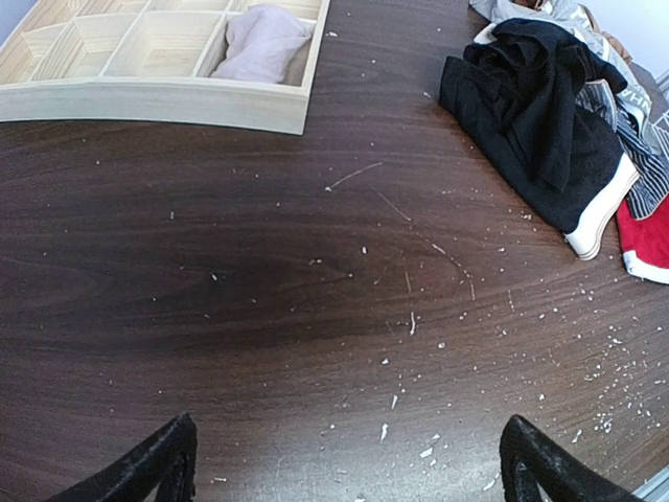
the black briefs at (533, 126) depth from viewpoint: 0.283 m
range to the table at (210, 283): 0.229 m
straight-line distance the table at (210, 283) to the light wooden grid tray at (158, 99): 0.152 m
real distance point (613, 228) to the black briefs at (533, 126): 0.163 m
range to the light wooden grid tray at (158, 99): 0.230 m
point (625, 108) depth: 0.370 m
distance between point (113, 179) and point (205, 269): 0.113 m
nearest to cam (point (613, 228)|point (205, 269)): point (205, 269)
